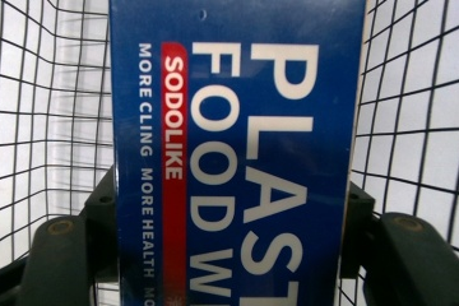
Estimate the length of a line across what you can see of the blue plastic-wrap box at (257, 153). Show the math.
True size ≈ 4.5 cm
Opposite edges: (115, 153), (351, 153)
Size in pixels = 351 - 115 = 236 px
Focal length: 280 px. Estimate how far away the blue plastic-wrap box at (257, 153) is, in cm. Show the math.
Depth = focal length × true size / size in pixels = 280 × 4.5 / 236 = 5.3 cm
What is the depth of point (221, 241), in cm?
5.5
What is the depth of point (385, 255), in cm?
6.0
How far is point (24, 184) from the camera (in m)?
0.16
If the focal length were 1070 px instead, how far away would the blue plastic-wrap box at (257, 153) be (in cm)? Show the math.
Depth = focal length × true size / size in pixels = 1070 × 4.5 / 236 = 20.4 cm
